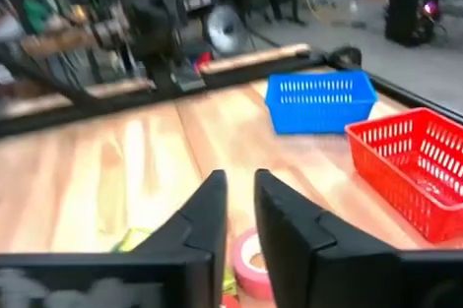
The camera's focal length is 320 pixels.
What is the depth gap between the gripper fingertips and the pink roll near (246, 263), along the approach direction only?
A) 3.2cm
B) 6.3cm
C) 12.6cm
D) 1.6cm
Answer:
C) 12.6cm
